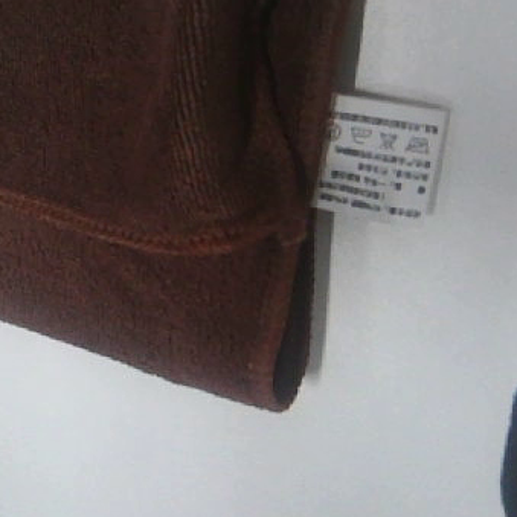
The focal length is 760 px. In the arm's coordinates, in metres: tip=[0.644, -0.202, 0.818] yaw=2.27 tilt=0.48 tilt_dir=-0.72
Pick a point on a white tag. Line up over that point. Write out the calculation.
White tag: pixel (382, 162)
Spot straight below the gripper: (365, 275)
Offset right in the picture: about 0.001 m
Offset up in the picture: about 0.028 m
Picture right, in the arm's axes = (cos(yaw), sin(yaw)) = (cos(2.27), sin(2.27)) = (-0.644, 0.765)
Picture up, in the arm's axes = (-sin(yaw), cos(yaw)) = (-0.765, -0.644)
Move = offset right * picture right + offset up * picture up = 0.001 * (-0.644, 0.765) + 0.028 * (-0.765, -0.644) = (-0.022, -0.017) m
Goal = tip + move = (0.644, -0.202) + (-0.022, -0.017) = (0.622, -0.219) m
Length of the move = sqrt((-0.022)^2 + (-0.017)^2) = 0.028 m
Lined up before moving (within 0.02 m)? 0.028 >= 0.02, so no
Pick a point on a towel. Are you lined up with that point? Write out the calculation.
Towel: pixel (43, 124)
Spot straight below the gripper: (365, 275)
Offset right in the picture: about -0.081 m
Offset up in the picture: about 0.029 m
Picture right, in the arm's axes = (cos(yaw), sin(yaw)) = (cos(2.27), sin(2.27)) = (-0.644, 0.765)
Picture up, in the arm's axes = (-sin(yaw), cos(yaw)) = (-0.765, -0.644)
Move = offset right * picture right + offset up * picture up = -0.081 * (-0.644, 0.765) + 0.029 * (-0.765, -0.644) = (0.030, -0.081) m
Goal = tip + move = (0.644, -0.202) + (0.030, -0.081) = (0.674, -0.283) m
Length of the move = sqrt(0.030^2 + (-0.081)^2) = 0.086 m
Lined up (within 0.02 m)? 0.086 >= 0.02, so no
